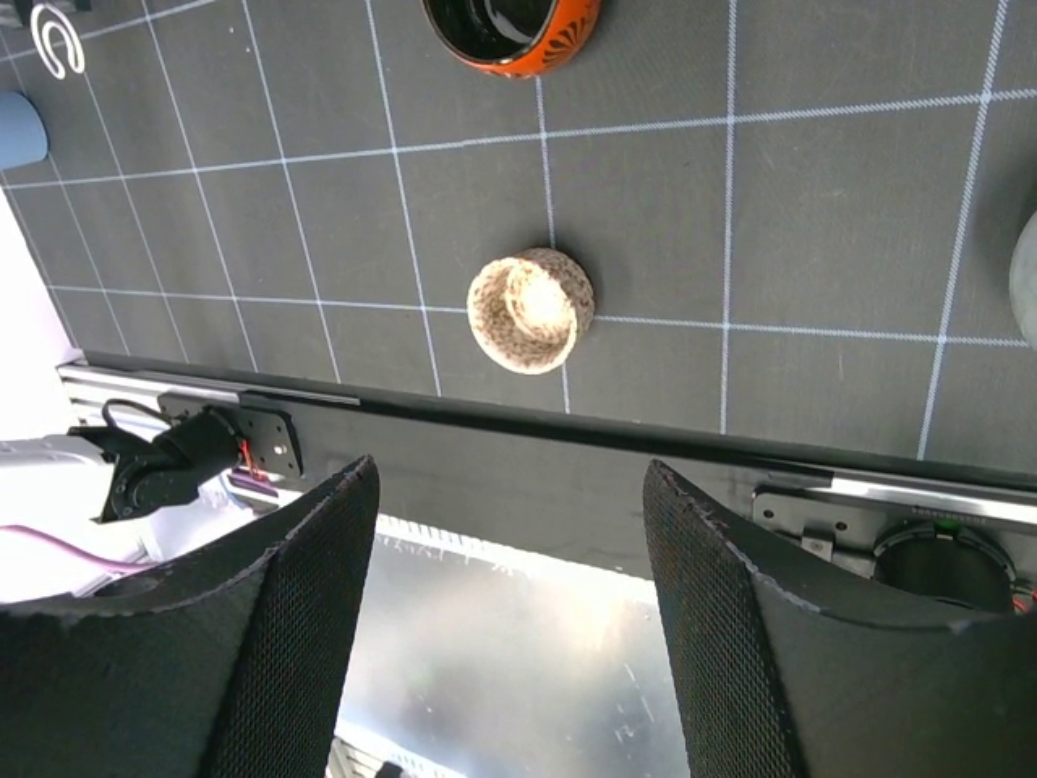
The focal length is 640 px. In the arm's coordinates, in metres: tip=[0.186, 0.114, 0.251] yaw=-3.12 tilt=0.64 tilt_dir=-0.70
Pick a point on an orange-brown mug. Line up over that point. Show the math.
Orange-brown mug: pixel (548, 28)
Going straight down, the gripper lands at: (736, 245)
Gap right in the image ≈ -0.082 m
Gap up in the image ≈ 0.101 m
Image right, in the arm's axes = (cos(yaw), sin(yaw)) = (cos(-3.12), sin(-3.12)) = (-1.000, -0.022)
Image up, in the arm's axes = (-sin(yaw), cos(yaw)) = (0.022, -1.000)
Move = gap right × image right + gap up × image up = -0.082 × (-1.000, -0.022) + 0.101 × (0.022, -1.000) = (0.084, -0.099) m
Target = tip + move = (0.186, 0.114) + (0.084, -0.099) = (0.270, 0.015) m
Length of the move = √(0.084² + (-0.099)²) = 0.130 m
Lined up to begin with (within 0.02 m)? 0.130 ≥ 0.02, so no
